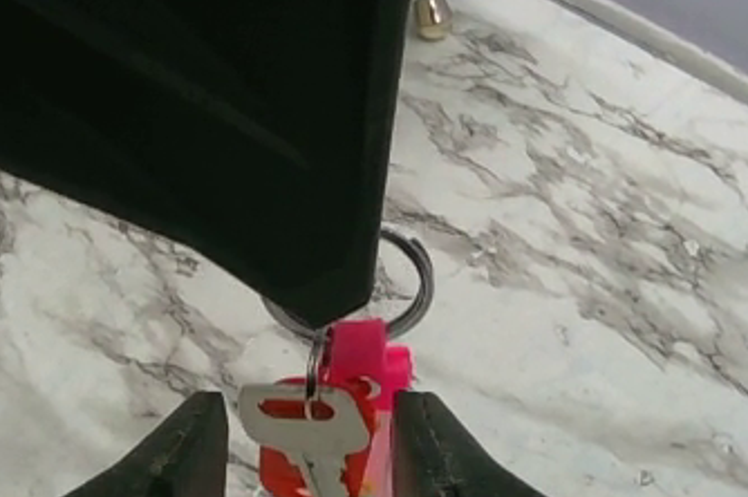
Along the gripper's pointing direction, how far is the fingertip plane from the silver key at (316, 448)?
0.8 cm

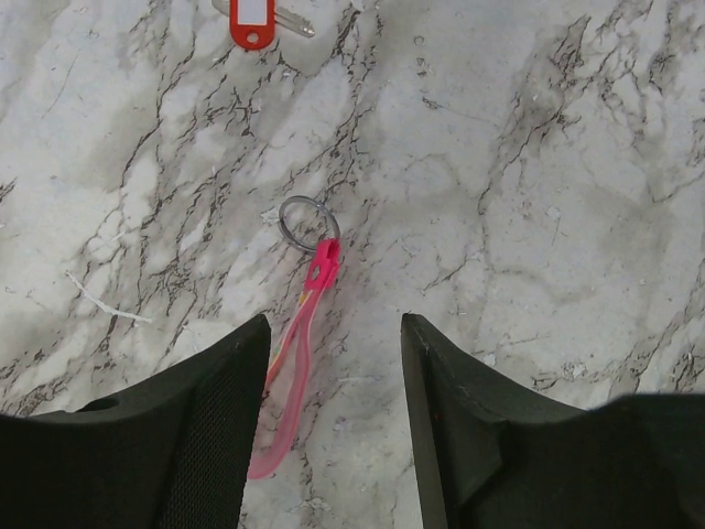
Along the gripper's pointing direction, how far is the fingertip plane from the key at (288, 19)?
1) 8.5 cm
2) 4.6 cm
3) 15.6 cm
3

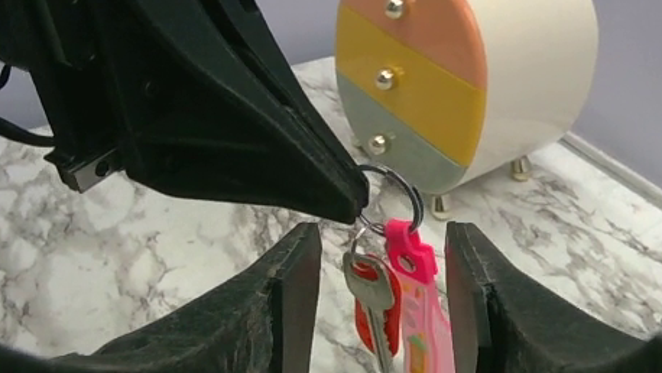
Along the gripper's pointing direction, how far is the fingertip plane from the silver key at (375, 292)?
1.4 cm

